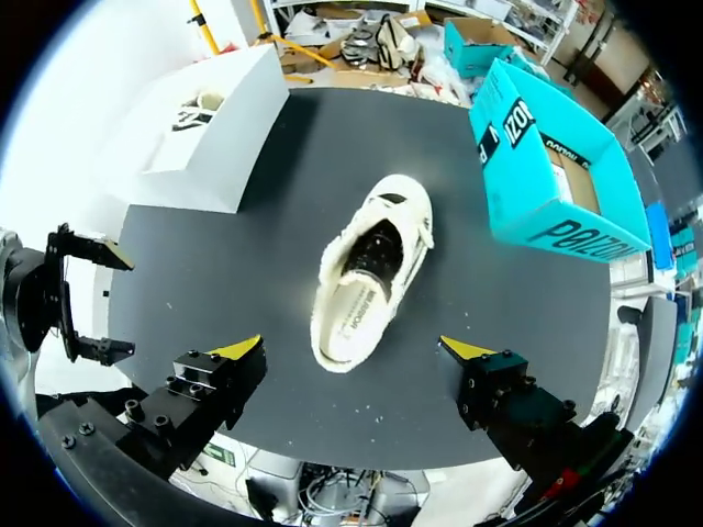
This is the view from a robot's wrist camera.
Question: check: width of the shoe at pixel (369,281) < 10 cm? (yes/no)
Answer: Yes.

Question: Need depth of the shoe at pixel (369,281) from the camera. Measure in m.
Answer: 0.220 m.

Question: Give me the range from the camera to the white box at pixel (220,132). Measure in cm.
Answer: 24.0 cm.

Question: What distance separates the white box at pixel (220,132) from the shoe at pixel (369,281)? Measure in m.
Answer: 0.275 m.

